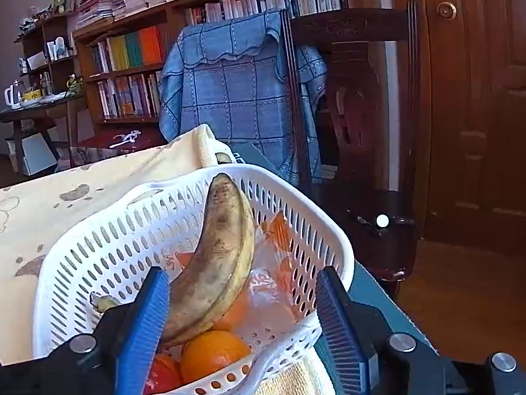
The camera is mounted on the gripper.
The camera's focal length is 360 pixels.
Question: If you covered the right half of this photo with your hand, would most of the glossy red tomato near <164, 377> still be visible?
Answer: Yes.

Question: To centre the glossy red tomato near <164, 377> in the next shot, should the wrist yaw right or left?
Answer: Left.

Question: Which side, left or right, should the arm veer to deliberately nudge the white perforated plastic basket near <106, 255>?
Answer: Left.

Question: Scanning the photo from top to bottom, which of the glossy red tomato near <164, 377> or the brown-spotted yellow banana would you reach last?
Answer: The glossy red tomato.

